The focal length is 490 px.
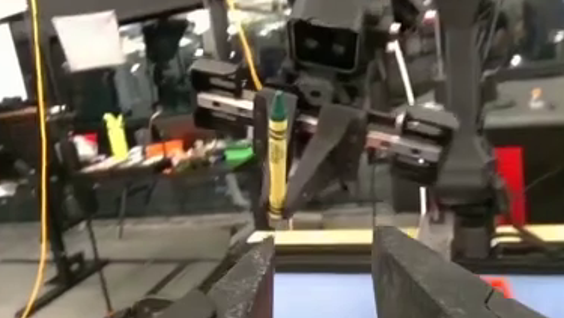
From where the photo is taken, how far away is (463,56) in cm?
61.6

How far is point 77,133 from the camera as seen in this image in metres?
2.509

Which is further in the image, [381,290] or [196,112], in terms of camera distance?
[196,112]

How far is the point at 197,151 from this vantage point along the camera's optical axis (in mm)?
2307

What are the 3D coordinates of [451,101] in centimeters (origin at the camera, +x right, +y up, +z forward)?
(21.7, 7.3, 63.0)

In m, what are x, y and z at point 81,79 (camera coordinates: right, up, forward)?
(-1.567, 0.623, 3.760)

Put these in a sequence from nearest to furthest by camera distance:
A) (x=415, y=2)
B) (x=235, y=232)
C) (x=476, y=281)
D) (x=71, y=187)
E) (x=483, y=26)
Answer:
(x=476, y=281), (x=415, y=2), (x=483, y=26), (x=71, y=187), (x=235, y=232)

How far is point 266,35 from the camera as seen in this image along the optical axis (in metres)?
3.663

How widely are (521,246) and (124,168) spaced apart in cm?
185.3

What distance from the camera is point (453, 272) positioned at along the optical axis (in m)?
0.081

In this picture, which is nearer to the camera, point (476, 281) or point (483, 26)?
point (476, 281)

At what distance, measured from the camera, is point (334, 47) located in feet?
1.018

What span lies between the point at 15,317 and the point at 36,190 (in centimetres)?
84.1

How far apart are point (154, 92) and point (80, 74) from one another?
0.586m

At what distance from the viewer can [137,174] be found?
2.179m

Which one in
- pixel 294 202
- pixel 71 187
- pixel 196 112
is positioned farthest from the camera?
pixel 71 187

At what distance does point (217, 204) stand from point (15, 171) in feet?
5.059

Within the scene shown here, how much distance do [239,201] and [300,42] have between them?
10.618 ft

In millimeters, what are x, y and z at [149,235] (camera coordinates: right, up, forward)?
(-994, -574, 3612)

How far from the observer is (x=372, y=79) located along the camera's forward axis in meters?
0.334

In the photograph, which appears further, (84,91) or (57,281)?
(84,91)

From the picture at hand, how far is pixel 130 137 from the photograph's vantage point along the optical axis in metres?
2.635

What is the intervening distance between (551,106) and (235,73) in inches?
33.36
